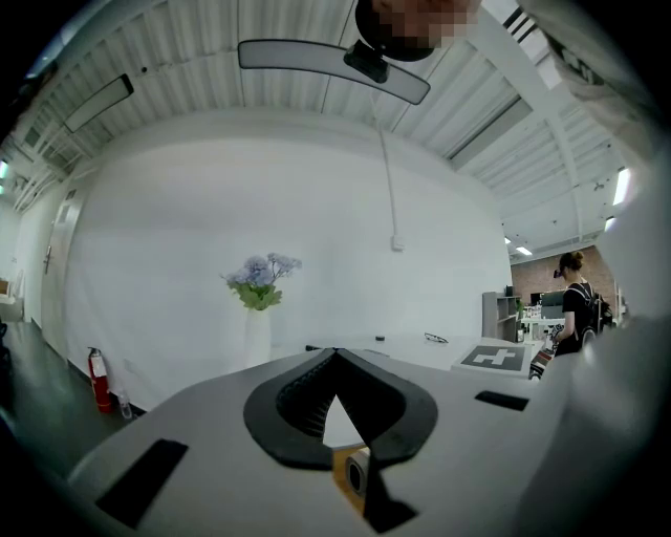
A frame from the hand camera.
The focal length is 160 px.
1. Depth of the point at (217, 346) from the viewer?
roughly 635 mm
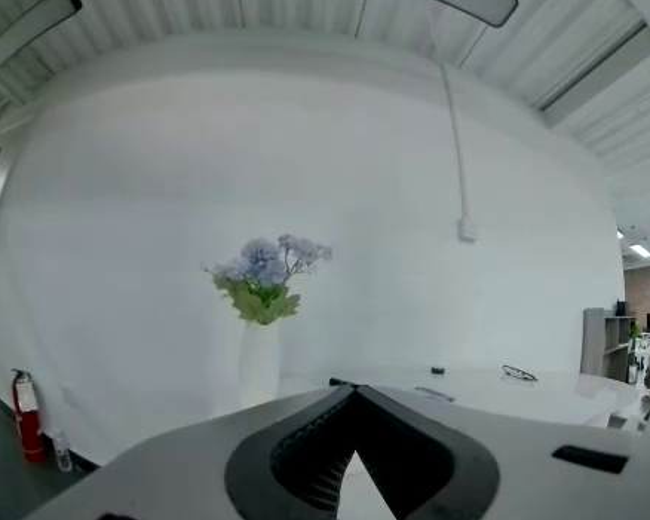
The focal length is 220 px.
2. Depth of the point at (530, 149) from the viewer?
roughly 1016 mm
